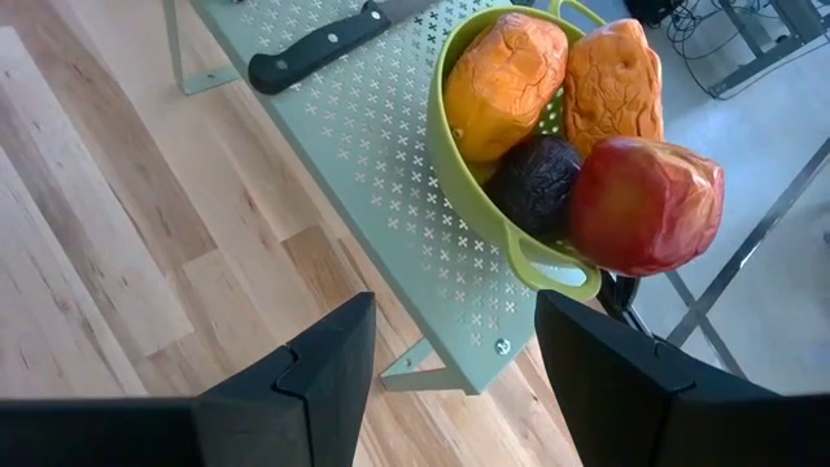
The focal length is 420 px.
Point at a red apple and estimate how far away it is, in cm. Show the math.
Position in the image: (646, 196)
Opposite edges: (632, 276), (658, 142)
Apparent size = sqrt((658 - 632)^2 + (276 - 142)^2) = 136 px
True size ≈ 5.7 cm
Distance = focal length * true size / apparent size = 420 * 5.7 / 136 = 17.6 cm
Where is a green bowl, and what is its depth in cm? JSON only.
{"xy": [525, 251], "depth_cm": 18.8}
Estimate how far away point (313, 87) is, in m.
0.245
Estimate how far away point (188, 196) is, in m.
0.341
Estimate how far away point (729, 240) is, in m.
2.118
